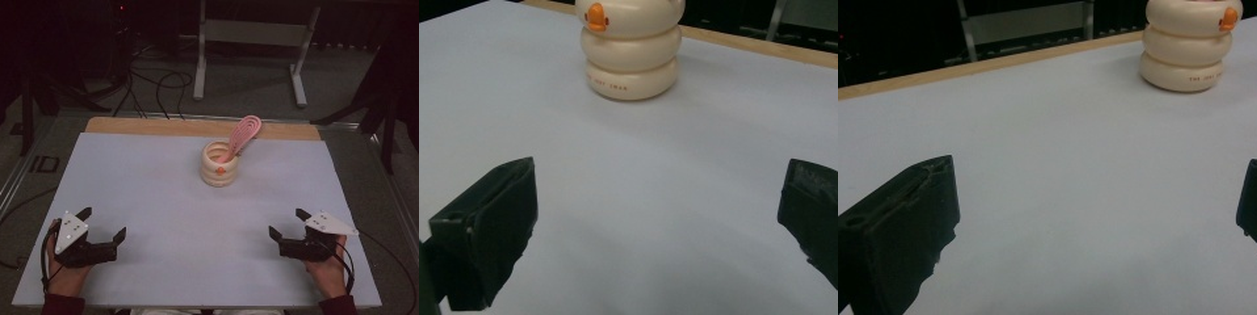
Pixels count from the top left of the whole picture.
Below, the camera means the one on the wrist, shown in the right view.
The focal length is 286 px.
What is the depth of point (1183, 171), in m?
0.241
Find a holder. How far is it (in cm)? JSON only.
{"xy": [1185, 49], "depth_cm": 31.1}
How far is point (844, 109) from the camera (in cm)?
32.8
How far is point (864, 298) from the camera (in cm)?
5.7
